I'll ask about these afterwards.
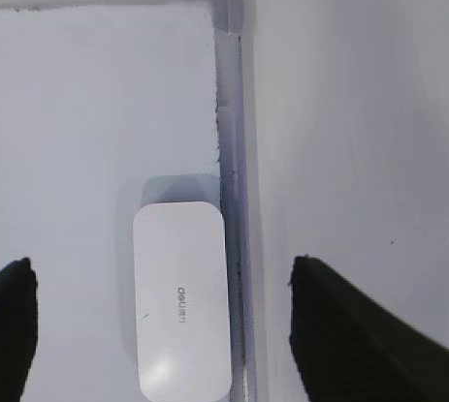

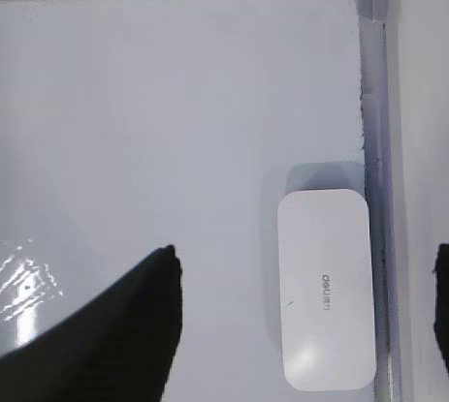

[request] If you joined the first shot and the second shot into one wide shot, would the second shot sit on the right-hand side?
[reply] no
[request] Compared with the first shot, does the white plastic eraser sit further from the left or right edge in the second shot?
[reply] left
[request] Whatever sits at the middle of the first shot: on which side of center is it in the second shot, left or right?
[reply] right
